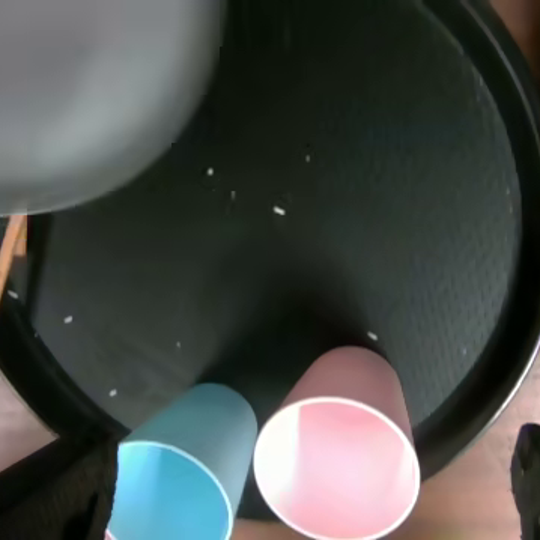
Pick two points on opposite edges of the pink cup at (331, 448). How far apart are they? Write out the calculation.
Real span ~ 7.1 cm
Opposite edges: (254, 465), (410, 431)
Span in the image = sqrt((410 - 254)**2 + (465 - 431)**2) = 160 px
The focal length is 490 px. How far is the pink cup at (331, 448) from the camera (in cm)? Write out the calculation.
Depth = focal length * real span / span in the image = 490 * 7.1 / 160 = 21.7 cm
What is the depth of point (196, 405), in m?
0.283
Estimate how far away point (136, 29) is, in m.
0.192
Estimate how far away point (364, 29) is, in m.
0.247
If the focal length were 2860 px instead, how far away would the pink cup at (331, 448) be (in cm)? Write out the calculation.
Depth = focal length * real span / span in the image = 2860 * 7.1 / 160 = 126.9 cm
